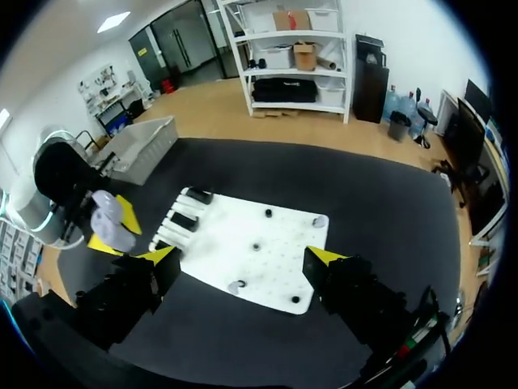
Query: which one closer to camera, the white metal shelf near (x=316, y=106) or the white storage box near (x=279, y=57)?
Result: white storage box
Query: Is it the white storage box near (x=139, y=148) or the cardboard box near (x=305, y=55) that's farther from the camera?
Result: cardboard box
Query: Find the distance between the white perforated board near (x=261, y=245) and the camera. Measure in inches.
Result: 10.0
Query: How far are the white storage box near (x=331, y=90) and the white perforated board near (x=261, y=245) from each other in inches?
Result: 69.7
